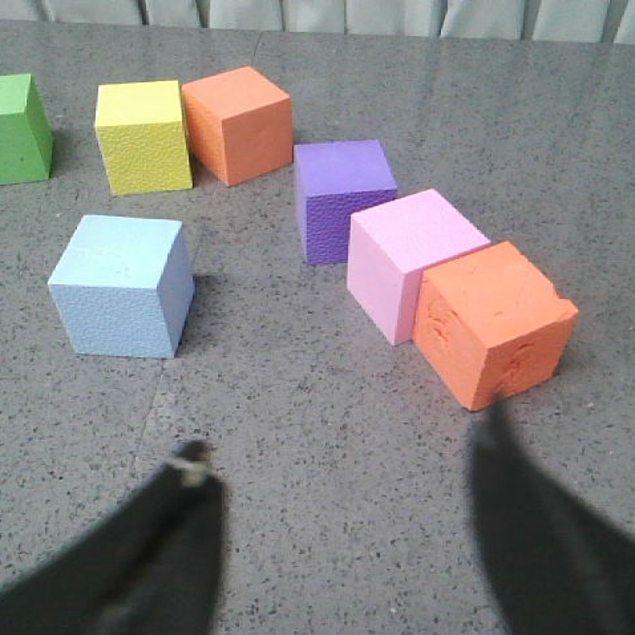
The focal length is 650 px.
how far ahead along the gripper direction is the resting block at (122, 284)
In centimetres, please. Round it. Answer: 24 centimetres
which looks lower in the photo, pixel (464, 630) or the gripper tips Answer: pixel (464, 630)
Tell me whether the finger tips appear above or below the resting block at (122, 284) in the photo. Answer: below
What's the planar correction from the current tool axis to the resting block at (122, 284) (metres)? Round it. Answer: 0.12 metres left, then 0.04 metres down
